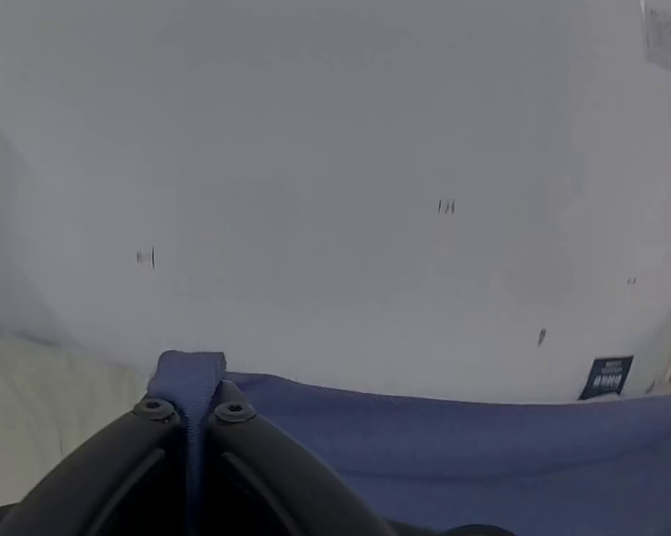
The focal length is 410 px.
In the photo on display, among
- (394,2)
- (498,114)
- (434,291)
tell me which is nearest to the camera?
(394,2)

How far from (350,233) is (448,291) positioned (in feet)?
0.89

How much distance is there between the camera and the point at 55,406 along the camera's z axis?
0.65 m

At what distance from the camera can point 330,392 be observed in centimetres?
94.2

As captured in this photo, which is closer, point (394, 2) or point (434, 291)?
point (394, 2)

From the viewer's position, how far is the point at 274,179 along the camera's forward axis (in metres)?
0.85

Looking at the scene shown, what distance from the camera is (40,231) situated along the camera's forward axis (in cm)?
84.2

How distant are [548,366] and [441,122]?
2.296 ft

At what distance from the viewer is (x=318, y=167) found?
0.85 meters

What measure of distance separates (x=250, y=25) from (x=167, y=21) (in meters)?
0.19

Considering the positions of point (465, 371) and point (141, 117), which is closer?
point (141, 117)

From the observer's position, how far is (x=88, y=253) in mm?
867

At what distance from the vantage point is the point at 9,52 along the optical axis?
27.15 inches

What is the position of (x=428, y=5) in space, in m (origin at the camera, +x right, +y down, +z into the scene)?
(0.235, -0.535, 0.759)

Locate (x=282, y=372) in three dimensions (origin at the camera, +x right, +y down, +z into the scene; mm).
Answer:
(-118, 253, 982)

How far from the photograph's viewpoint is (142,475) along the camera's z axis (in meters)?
0.07

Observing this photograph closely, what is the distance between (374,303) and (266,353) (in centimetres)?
27.7

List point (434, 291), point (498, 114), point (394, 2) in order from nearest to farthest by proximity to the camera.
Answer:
point (394, 2)
point (498, 114)
point (434, 291)

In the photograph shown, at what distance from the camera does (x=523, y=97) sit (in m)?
0.83

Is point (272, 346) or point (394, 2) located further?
point (272, 346)

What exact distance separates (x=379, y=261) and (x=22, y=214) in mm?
893

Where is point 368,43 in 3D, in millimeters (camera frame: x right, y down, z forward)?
(92, -453, 775)

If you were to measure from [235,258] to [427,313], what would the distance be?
1.503 ft
